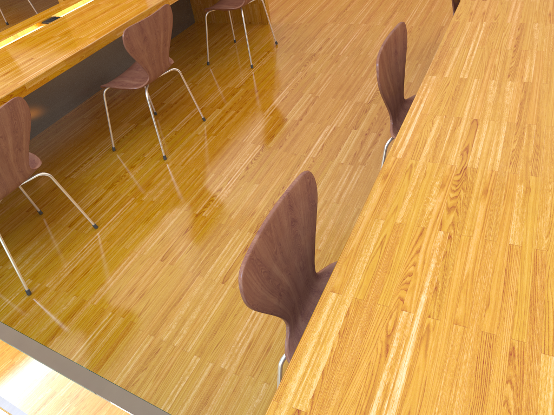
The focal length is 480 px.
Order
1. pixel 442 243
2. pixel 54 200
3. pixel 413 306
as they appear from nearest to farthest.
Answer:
pixel 413 306 → pixel 442 243 → pixel 54 200

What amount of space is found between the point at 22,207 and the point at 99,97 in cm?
116

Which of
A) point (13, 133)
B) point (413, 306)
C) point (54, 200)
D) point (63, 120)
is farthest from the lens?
point (63, 120)

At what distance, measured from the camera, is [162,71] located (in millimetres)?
2492

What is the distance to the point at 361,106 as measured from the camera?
2.74 meters

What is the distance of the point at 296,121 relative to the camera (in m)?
2.70

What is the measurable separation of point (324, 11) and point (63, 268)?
3.03 meters

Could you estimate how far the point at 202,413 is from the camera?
57.6 inches

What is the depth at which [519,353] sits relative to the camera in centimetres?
83

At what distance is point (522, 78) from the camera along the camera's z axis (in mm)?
1538

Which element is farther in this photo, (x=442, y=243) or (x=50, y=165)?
(x=50, y=165)

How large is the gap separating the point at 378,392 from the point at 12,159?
1.60m

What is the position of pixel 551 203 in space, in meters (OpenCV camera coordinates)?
(0.62, -0.01, 1.09)

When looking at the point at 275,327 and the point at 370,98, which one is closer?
the point at 275,327

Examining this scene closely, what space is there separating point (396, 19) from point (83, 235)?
2805 mm

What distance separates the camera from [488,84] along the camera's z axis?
1.54 metres

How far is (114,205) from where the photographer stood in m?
2.34

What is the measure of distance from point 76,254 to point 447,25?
2.93 meters

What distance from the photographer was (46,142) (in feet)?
9.57

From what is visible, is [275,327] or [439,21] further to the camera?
[439,21]

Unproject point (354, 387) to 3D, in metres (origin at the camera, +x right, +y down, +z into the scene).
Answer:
(0.13, 0.31, 0.82)

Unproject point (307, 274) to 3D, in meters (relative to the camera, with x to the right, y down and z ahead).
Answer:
(0.08, 0.17, 1.22)

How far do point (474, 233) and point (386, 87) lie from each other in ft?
2.62
